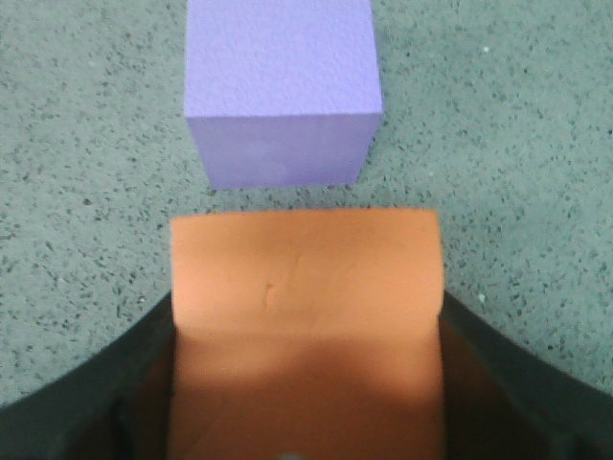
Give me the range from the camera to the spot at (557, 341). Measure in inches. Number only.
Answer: 7.1
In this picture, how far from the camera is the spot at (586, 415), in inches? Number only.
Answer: 2.6
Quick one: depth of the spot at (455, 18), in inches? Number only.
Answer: 9.1
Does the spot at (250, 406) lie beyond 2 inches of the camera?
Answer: yes
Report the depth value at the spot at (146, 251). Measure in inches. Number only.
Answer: 7.3
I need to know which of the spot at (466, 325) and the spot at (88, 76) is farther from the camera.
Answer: spot at (88, 76)
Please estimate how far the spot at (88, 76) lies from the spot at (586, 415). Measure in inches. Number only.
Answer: 8.5
